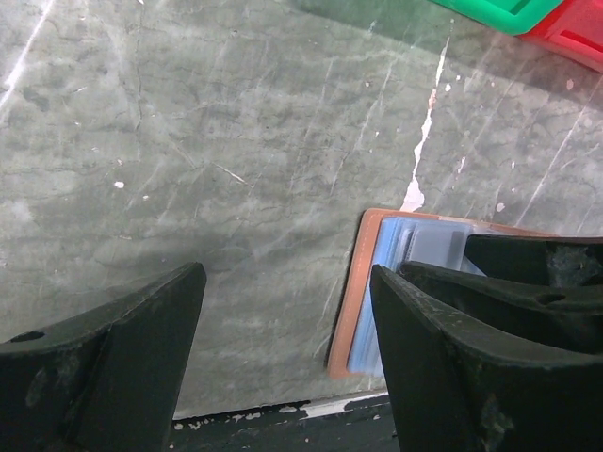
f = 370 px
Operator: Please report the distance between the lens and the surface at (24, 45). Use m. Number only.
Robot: 0.122
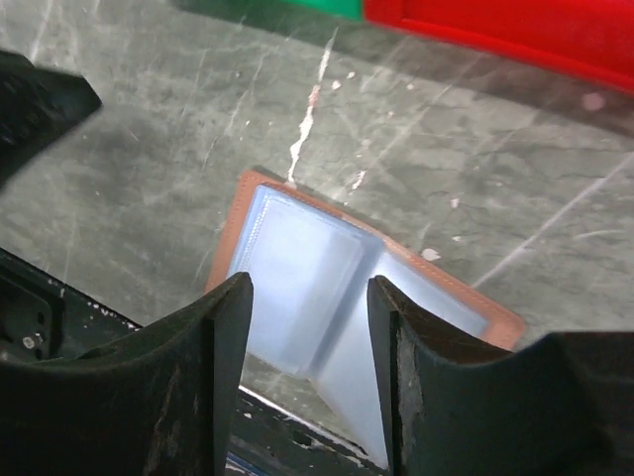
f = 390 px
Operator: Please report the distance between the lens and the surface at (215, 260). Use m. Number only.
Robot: 0.239
